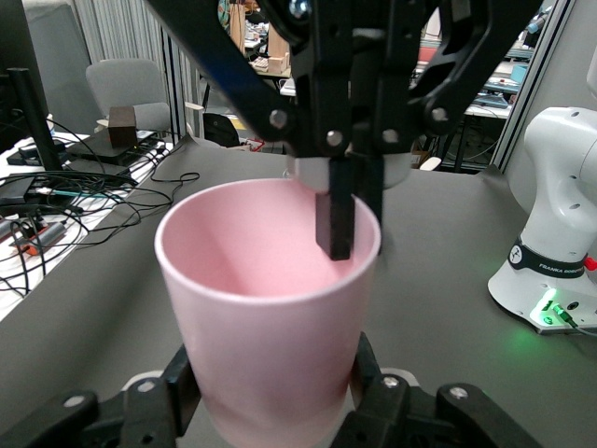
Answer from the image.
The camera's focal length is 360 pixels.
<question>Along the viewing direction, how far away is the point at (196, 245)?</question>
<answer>0.130 m</answer>
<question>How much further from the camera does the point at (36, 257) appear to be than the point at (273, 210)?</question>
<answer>0.631 m</answer>
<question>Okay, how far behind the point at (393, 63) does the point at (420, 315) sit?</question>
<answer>0.612 m</answer>
